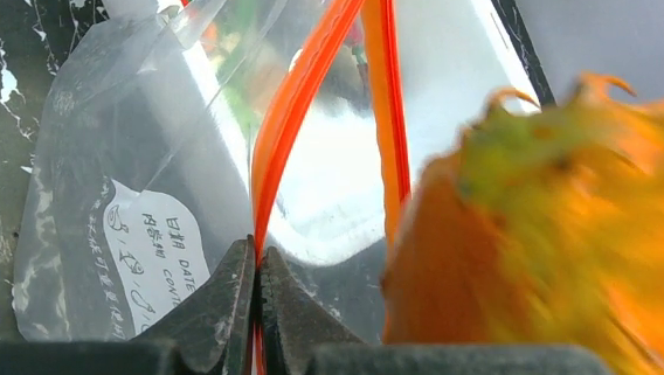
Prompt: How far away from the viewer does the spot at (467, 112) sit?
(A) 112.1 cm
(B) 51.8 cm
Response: (B) 51.8 cm

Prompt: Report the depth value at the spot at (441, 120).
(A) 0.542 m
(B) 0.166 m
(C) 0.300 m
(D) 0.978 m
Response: (A) 0.542 m

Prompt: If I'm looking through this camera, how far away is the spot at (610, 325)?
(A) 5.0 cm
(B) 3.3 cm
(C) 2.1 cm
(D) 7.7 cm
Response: (D) 7.7 cm

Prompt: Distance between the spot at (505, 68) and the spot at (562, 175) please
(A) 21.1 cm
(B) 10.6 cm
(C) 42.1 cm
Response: (C) 42.1 cm

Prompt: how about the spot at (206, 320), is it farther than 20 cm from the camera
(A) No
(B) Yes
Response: (A) No

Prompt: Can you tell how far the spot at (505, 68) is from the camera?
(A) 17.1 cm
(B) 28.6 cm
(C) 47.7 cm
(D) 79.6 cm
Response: (C) 47.7 cm

